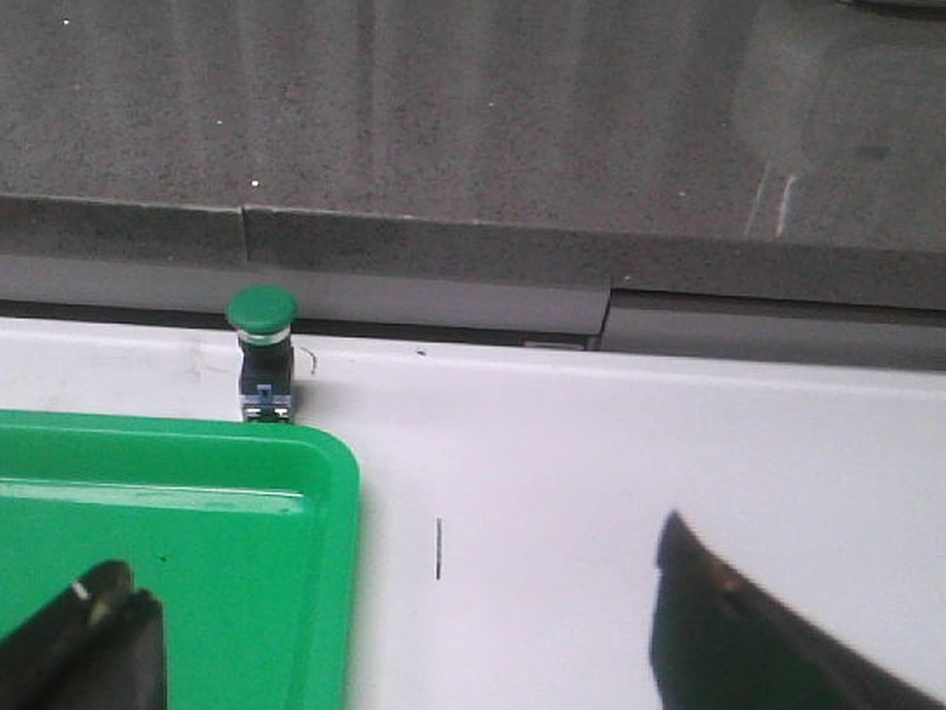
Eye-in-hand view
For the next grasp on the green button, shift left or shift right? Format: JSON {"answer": "left"}
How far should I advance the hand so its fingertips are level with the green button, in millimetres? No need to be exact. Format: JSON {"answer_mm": 341}
